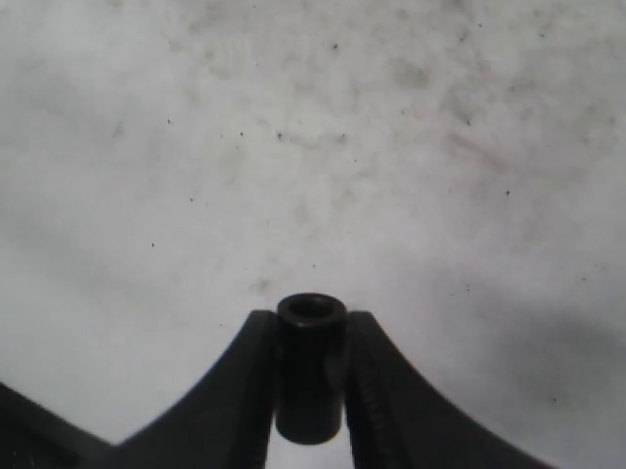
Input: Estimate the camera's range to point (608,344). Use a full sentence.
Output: Point (608,344) sits 23.1 cm from the camera.
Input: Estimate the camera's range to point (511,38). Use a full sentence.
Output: Point (511,38) sits 23.7 cm from the camera.
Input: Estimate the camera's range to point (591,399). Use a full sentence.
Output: Point (591,399) sits 23.3 cm from the camera.
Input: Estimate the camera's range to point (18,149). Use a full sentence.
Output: Point (18,149) sits 28.7 cm from the camera.
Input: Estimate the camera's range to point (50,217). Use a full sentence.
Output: Point (50,217) sits 28.4 cm from the camera.
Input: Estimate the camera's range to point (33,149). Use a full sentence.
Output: Point (33,149) sits 28.5 cm from the camera.
